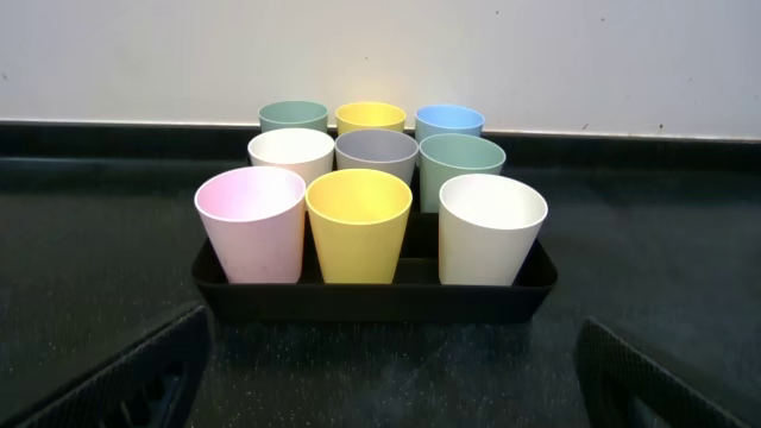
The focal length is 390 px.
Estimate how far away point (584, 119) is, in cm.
48.7
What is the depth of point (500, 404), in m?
0.236
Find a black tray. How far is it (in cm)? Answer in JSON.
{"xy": [416, 299], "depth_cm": 26.9}
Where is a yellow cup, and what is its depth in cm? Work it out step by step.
Position in the image: (358, 197)
Edge pixels: (357, 281), (359, 168)
Apparent span = sqrt((359 - 357)**2 + (281 - 168)**2) = 113 px
True span ~ 8.6 cm
Distance = focal length * true span / apparent span = 390 * 8.6 / 113 = 29.7 cm
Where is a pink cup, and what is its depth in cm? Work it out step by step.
Position in the image: (250, 200)
Edge pixels: (250, 167), (250, 282)
Apparent span = 282 - 167 = 115 px
True span ~ 8.6 cm
Distance = focal length * true span / apparent span = 390 * 8.6 / 115 = 29.2 cm
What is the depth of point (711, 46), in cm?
44.7
